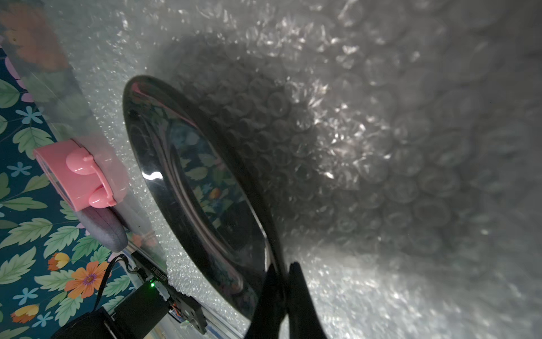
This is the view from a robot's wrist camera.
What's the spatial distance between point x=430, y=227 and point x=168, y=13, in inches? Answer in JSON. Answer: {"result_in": 5.5}
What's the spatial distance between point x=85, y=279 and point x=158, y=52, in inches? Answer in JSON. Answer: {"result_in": 27.0}
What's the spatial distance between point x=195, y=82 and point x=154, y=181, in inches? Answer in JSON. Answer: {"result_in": 3.7}
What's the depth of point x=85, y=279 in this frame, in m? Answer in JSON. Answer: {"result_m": 0.508}
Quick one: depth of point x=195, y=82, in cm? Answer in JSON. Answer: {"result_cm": 9.6}
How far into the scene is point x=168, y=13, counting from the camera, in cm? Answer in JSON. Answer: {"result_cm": 8.9}
